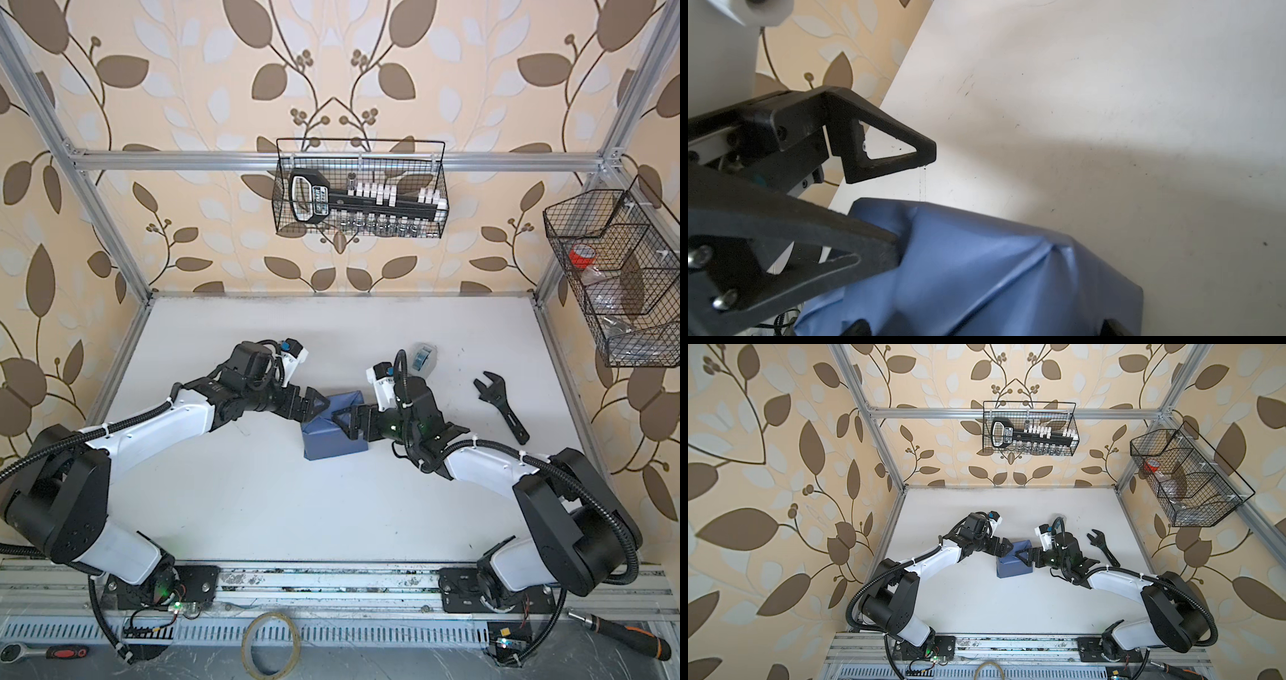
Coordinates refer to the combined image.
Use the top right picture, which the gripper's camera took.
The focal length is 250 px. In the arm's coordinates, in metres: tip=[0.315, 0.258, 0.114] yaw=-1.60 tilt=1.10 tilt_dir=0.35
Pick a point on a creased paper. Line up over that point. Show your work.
Creased paper: at (988, 283)
Where the gripper would land: (985, 333)
Gap right in the image ≈ 0.013 m
Gap up in the image ≈ 0.014 m
Image right, in the arm's axes = (cos(yaw), sin(yaw)) = (cos(-1.60), sin(-1.60)) = (-0.029, -1.000)
Image up, in the arm's axes = (-sin(yaw), cos(yaw)) = (1.000, -0.029)
Move = gap right × image right + gap up × image up = 0.013 × (-0.029, -1.000) + 0.014 × (1.000, -0.029) = (0.014, -0.013) m
New position = tip + move = (0.315, 0.258) + (0.014, -0.013) = (0.329, 0.245) m
Distance to move = √(0.014² + (-0.013)²) = 0.019 m
Already lined up (within 0.02 m)? 0.019 < 0.02, so yes
